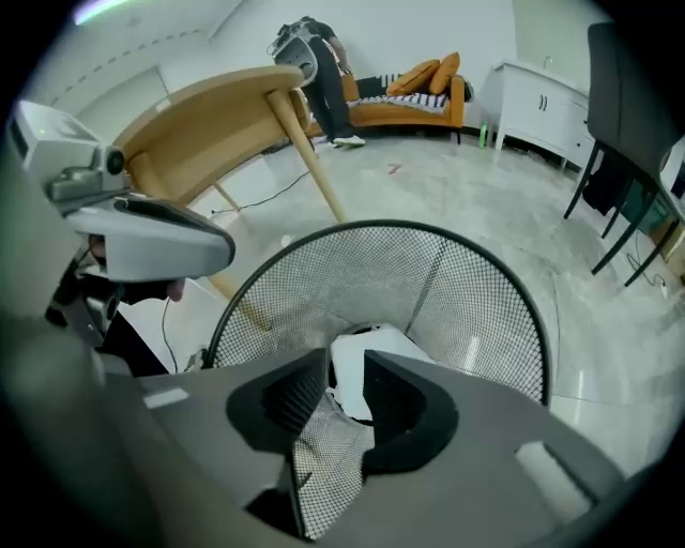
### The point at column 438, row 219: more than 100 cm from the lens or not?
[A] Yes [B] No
[B] No

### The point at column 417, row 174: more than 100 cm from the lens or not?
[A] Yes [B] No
[B] No

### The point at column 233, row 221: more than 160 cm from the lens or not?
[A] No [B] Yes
[A] No

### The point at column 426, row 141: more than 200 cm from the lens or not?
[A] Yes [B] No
[B] No

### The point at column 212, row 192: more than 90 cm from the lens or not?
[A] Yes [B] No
[A] Yes

